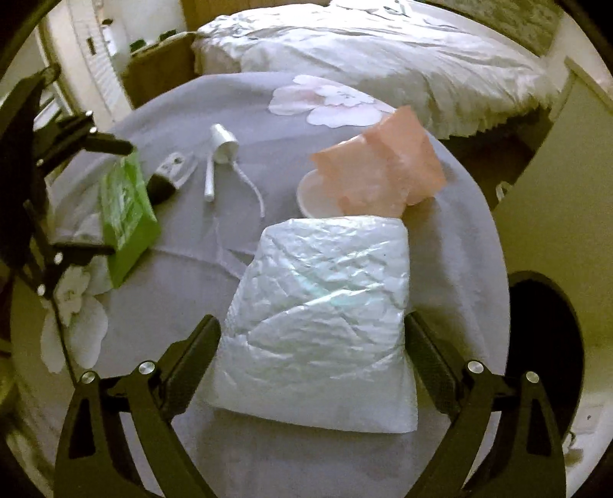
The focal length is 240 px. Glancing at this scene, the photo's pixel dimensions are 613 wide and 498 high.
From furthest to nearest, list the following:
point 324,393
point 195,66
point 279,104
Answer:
point 195,66
point 279,104
point 324,393

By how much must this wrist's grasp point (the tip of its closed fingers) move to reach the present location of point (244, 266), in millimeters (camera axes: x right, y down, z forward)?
(-38, -30, 4)

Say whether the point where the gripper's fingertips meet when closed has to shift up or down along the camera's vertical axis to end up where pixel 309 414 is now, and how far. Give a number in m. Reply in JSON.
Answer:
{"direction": "down", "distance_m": 0.030}

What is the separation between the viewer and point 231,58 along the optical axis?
65.7 centimetres

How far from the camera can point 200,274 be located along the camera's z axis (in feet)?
0.436

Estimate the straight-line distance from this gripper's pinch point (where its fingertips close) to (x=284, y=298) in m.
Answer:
0.038

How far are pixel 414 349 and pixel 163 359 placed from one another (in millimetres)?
101

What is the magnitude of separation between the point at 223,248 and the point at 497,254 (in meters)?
0.179

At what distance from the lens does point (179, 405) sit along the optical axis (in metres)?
0.064

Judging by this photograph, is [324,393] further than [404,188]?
No

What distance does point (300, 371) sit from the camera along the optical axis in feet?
0.291

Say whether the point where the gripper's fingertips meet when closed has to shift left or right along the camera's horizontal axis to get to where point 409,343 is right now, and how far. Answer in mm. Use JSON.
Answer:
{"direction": "right", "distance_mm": 43}

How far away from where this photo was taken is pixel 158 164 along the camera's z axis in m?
0.185

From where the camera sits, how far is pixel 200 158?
0.179 meters

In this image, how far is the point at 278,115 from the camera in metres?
0.196

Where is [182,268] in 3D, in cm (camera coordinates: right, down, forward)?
(-7.9, 0.8, 13.5)

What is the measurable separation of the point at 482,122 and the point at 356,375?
0.890 m

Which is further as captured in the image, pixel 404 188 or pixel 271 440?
pixel 404 188

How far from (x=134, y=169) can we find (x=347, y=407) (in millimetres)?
233

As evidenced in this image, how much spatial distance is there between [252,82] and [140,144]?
15.6 centimetres

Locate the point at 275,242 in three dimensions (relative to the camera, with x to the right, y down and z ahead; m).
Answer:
(-0.015, -0.006, 0.110)

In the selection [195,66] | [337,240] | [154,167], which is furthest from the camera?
[195,66]

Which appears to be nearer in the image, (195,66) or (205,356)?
(205,356)

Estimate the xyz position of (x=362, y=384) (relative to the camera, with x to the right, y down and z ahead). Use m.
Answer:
(0.022, 0.052, 0.085)

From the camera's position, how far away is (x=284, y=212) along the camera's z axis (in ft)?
0.477

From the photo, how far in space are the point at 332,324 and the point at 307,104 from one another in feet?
0.687

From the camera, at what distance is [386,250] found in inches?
4.04
